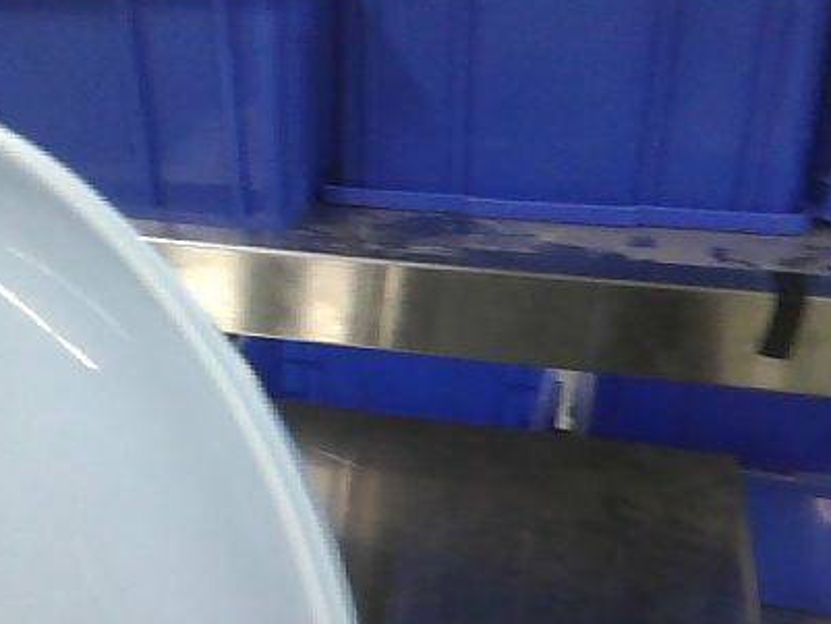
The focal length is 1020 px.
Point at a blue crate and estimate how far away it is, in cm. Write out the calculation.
Location: (581, 100)
Edges: (345, 83), (815, 105)
Apparent size = sqrt((815 - 345)^2 + (105 - 83)^2) = 471 px
True size: about 32.3 cm
Depth = focal length * true size / apparent size = 1020 * 32.3 / 471 = 69.9 cm
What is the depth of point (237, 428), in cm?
12.5
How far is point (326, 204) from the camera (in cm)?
77.9
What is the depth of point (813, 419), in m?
1.345
